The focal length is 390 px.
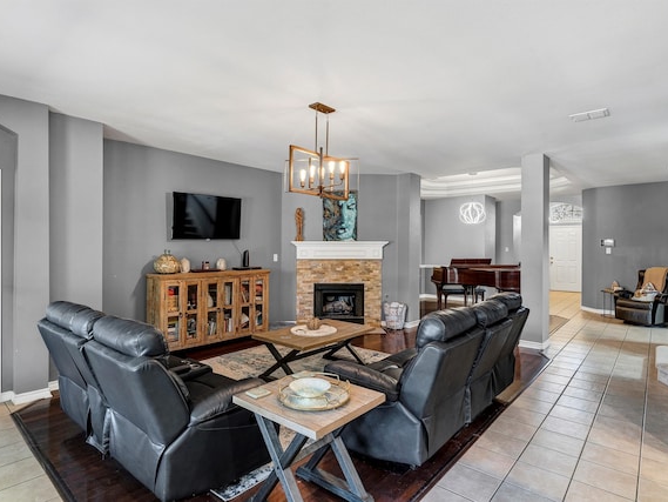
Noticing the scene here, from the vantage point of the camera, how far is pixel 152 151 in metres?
5.00

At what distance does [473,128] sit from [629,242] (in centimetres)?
583

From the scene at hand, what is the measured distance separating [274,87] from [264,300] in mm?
3406

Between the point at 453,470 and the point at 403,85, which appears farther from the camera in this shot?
the point at 403,85

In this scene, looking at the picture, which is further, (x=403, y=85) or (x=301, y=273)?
(x=301, y=273)

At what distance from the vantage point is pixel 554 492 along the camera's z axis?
2.27 m

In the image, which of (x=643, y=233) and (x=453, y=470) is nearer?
(x=453, y=470)

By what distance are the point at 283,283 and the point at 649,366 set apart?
199 inches

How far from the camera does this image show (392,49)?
2561 millimetres

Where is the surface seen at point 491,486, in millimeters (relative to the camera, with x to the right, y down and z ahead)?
(906, 1358, 2307)

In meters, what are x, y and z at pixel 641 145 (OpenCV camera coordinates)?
(3.72, -1.28, 4.89)

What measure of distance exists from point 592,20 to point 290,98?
214cm

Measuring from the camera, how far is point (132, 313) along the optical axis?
15.9ft

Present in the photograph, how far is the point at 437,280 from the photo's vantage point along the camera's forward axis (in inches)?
321

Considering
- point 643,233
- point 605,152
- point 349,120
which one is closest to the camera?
point 349,120

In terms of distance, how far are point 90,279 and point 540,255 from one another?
532cm

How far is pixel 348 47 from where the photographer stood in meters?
2.53

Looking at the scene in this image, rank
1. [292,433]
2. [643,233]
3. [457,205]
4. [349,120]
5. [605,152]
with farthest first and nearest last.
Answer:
[457,205] → [643,233] → [605,152] → [349,120] → [292,433]

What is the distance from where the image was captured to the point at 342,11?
7.01ft

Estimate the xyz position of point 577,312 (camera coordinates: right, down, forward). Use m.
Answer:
(5.05, 1.27, 8.37)

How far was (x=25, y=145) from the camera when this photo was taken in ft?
11.0

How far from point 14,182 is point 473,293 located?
748 centimetres

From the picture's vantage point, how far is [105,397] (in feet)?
7.77
